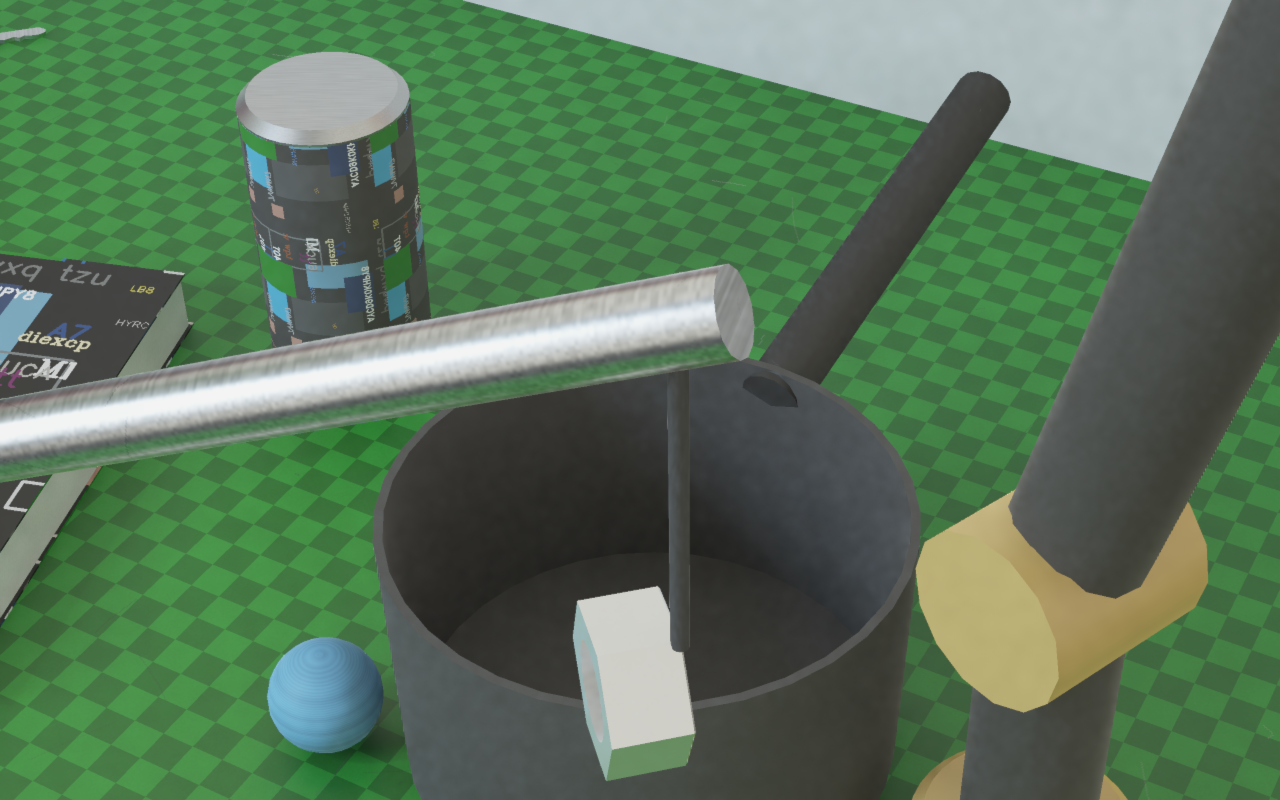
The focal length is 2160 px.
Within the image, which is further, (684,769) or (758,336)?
(758,336)

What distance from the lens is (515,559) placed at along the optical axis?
0.77 m

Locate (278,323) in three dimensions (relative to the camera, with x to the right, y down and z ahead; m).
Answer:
(-0.145, -0.031, 0.865)

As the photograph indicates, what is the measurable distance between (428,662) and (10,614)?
0.709 feet

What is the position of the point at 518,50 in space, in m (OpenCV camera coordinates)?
(-0.061, -0.176, 1.087)

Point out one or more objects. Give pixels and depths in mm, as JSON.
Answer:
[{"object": "nut", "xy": [633, 683], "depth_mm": 337}, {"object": "ball", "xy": [325, 695], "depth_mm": 699}]

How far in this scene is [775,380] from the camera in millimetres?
725

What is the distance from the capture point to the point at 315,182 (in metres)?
0.81

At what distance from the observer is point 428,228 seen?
0.96m

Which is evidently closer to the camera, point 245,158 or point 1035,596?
point 1035,596

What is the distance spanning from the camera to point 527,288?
928 millimetres

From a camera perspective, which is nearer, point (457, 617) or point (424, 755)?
point (424, 755)

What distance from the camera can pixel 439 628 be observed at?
74.9 cm

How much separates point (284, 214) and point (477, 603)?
17.2 centimetres

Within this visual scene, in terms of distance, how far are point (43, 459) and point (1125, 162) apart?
72.7 centimetres

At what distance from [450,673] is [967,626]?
15.2 cm

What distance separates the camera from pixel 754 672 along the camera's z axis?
0.74 m

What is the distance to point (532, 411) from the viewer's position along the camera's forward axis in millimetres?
740
